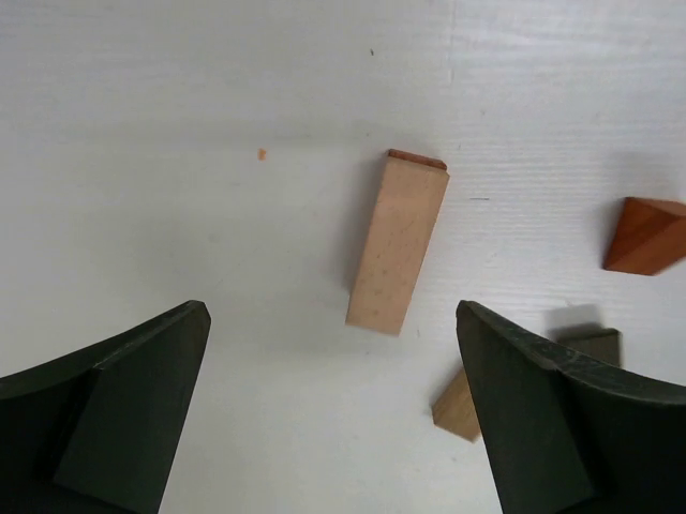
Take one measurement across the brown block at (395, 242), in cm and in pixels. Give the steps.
Physical size ~ 2.9 cm
Endpoints: (368, 235), (425, 250)
Apparent size = sqrt((425 - 368)**2 + (250 - 235)**2) = 59 px
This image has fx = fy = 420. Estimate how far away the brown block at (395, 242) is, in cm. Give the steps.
Depth = focal length * physical size / apparent size = 420 * 2.9 / 59 = 20.6 cm
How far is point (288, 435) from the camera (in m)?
0.29
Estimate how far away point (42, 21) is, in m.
0.21
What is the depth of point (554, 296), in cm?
23.8
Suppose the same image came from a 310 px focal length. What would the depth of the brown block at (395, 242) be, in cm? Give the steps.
Depth = focal length * physical size / apparent size = 310 * 2.9 / 59 = 15.2 cm
